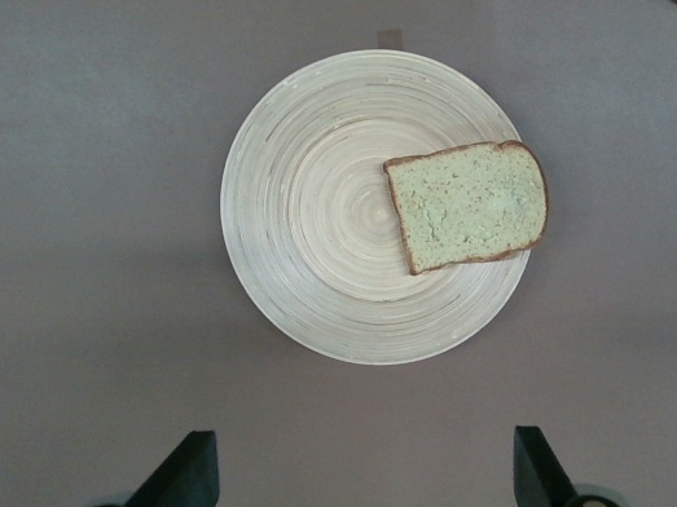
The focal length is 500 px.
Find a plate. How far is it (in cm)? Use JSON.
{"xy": [308, 214], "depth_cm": 51.0}
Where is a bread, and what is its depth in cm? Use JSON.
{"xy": [471, 204], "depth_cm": 47.4}
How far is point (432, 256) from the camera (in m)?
0.49
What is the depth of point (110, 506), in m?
0.11
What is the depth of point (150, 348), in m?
0.54
